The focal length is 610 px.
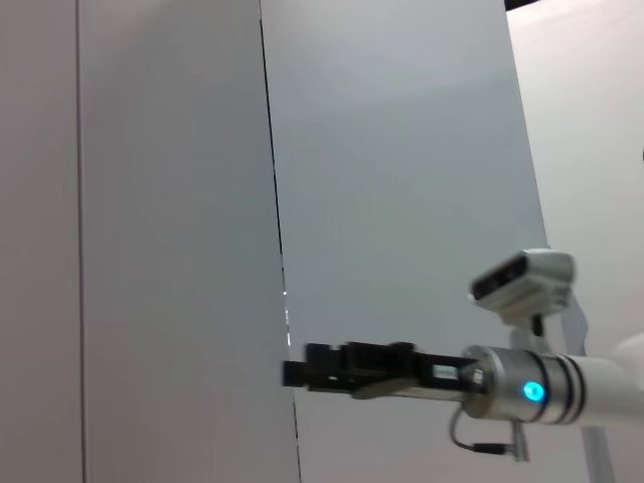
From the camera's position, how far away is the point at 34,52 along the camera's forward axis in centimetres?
64.2

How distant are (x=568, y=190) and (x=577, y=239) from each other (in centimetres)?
17.3

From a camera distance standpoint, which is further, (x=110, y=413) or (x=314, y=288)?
(x=314, y=288)

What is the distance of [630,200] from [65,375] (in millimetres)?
1952

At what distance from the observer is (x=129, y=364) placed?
67.2cm

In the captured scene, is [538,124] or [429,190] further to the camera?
[538,124]

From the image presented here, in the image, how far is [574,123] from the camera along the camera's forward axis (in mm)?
2050

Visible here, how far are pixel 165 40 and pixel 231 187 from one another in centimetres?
22.2

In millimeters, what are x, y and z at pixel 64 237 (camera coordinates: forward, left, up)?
(629, 255, 6)

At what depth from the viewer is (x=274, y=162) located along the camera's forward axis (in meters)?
1.042

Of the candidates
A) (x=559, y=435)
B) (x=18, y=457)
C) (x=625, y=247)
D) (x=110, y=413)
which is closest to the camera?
(x=18, y=457)

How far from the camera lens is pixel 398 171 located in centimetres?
94.8

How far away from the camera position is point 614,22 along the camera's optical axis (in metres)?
2.021

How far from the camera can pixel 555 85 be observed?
2.073 metres

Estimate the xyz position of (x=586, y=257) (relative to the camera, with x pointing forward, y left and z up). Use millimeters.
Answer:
(2110, -924, -44)

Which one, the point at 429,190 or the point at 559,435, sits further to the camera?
the point at 429,190

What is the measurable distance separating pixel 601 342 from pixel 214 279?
1.650 m

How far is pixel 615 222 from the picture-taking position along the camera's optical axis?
2.070 m

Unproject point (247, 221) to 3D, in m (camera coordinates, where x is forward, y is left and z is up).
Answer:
(0.935, 0.104, 0.034)

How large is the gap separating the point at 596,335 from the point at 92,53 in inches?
73.76

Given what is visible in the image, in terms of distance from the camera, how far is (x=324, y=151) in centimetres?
100.7

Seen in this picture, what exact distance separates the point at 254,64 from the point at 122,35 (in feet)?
1.036

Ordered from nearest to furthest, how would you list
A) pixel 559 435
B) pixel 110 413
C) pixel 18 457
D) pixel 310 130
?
pixel 18 457, pixel 110 413, pixel 559 435, pixel 310 130
